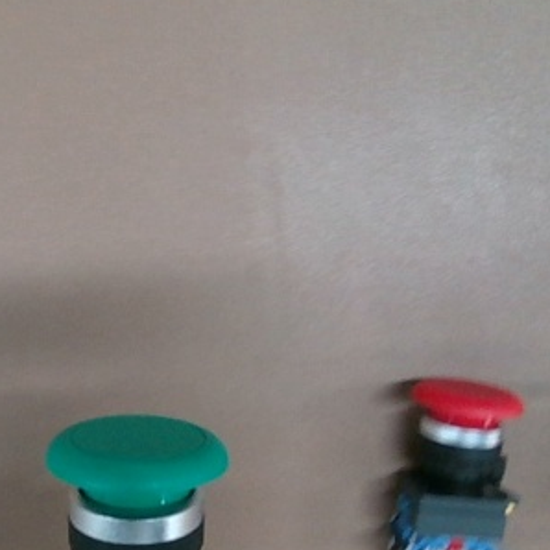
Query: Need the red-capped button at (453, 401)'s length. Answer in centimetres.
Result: I'd guess 3.7 centimetres.
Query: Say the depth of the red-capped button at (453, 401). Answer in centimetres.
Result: About 24.7 centimetres from the camera.
